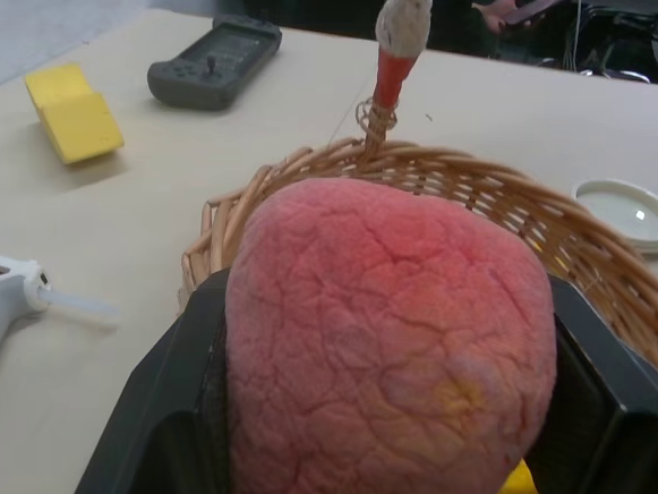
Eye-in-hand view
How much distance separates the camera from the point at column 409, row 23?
About 0.186m.
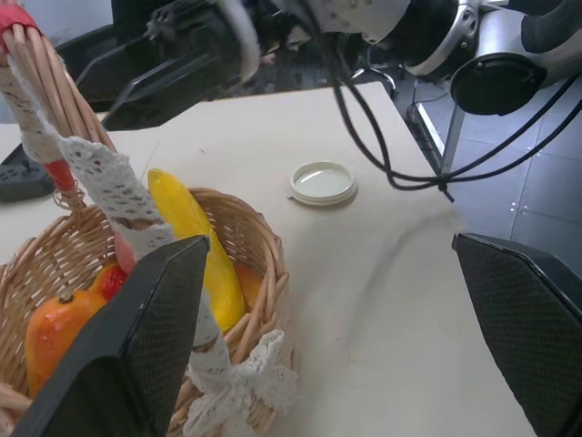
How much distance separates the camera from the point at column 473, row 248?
About 0.092m.
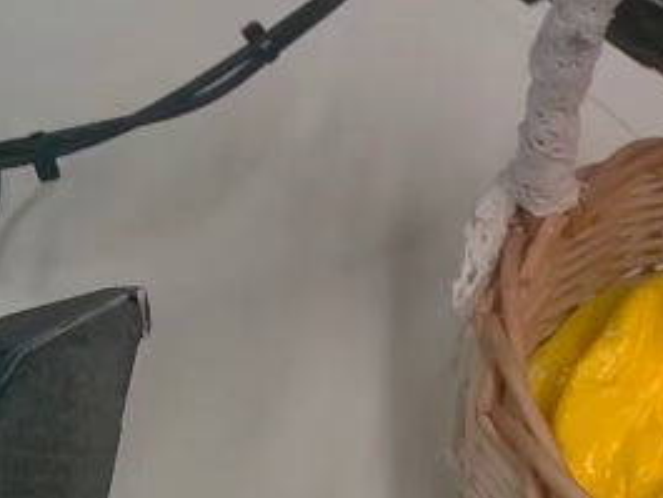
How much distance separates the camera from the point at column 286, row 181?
About 0.443m.
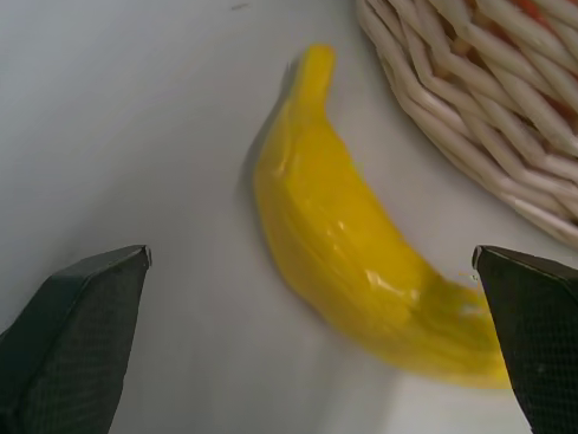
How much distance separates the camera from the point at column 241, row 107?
About 0.153m.
